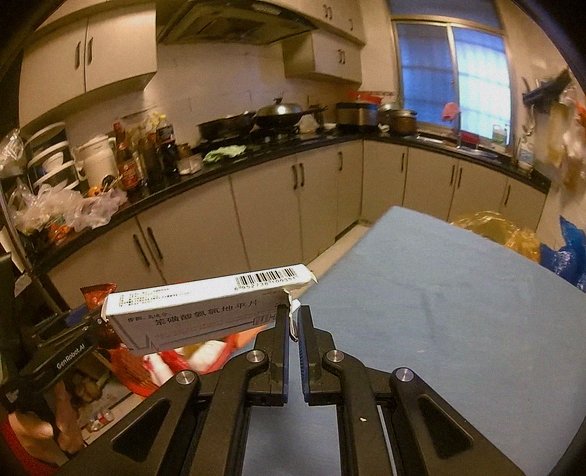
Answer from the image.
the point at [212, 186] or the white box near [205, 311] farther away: The point at [212, 186]
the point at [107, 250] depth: 553 mm
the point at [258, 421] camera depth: 173 mm
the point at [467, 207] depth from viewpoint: 1121 mm
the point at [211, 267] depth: 913 mm
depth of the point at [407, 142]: 1232 mm
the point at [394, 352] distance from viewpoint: 222 mm
